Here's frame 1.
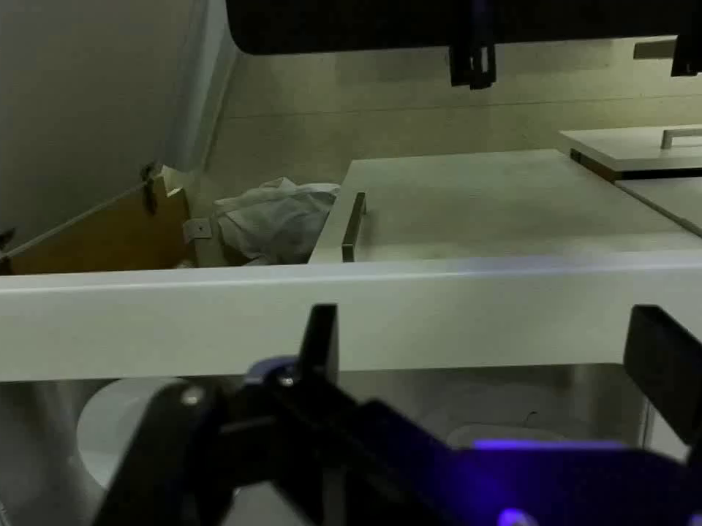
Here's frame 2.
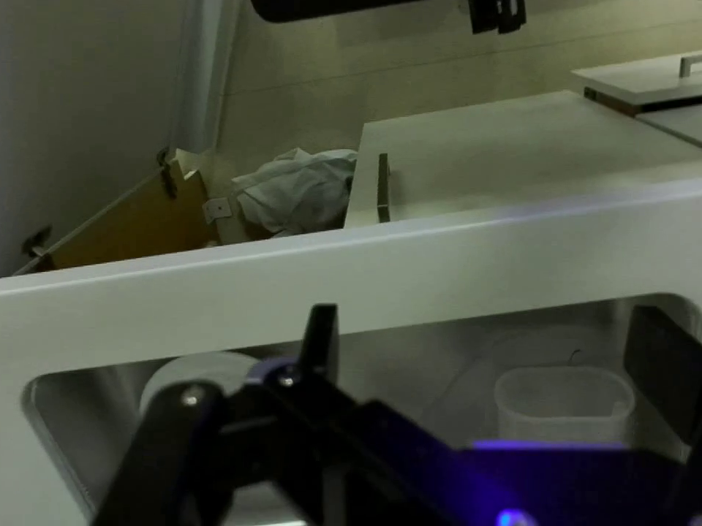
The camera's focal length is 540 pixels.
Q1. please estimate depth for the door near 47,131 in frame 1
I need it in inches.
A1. 30.2 inches

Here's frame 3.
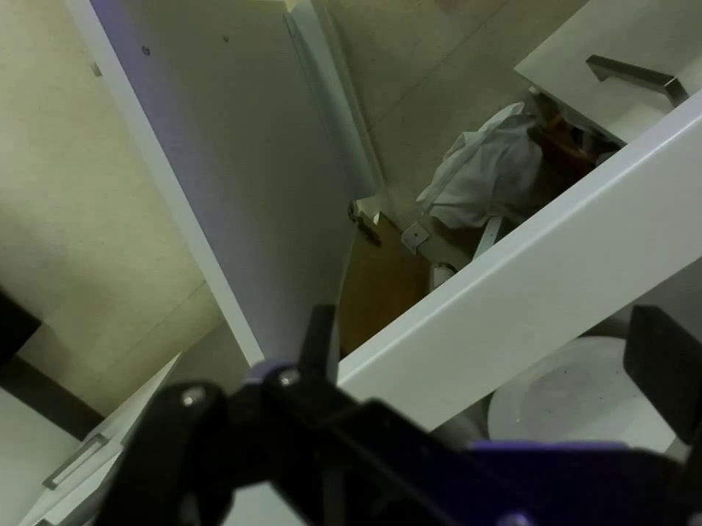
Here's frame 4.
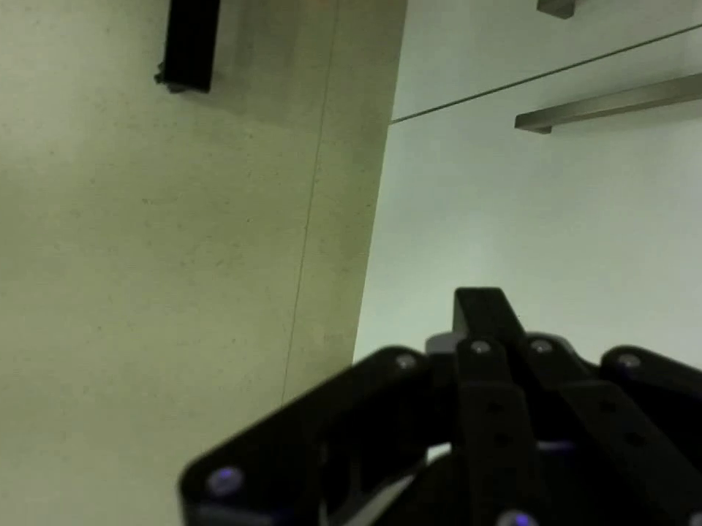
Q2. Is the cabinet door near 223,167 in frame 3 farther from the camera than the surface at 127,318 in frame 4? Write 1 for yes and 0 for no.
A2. 0

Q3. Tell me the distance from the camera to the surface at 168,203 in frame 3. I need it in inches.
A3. 19.2 inches

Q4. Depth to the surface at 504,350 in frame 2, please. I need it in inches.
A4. 29.0 inches

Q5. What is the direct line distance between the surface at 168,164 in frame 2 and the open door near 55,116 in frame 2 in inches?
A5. 20.8 inches

